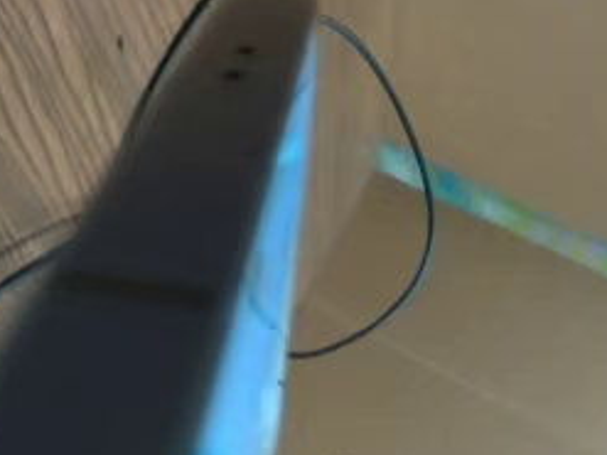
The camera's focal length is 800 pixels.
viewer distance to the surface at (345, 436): 96.7cm
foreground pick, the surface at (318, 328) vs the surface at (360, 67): The surface at (360, 67)
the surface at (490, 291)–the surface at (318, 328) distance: 22.3cm
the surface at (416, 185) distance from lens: 109.8cm
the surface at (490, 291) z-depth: 103.5cm
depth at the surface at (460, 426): 96.9cm
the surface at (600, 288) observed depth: 103.3cm
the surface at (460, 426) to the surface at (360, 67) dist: 45.6cm
